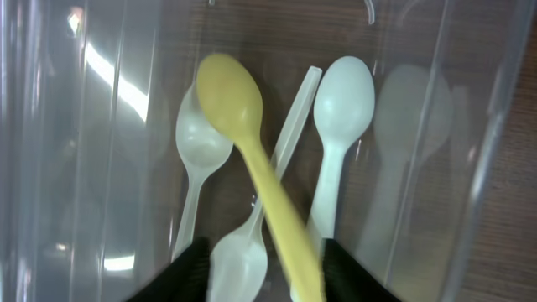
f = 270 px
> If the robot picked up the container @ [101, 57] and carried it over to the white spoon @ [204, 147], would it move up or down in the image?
Down
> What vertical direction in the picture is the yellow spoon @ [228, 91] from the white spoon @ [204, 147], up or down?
Up
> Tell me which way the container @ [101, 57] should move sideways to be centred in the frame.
Right
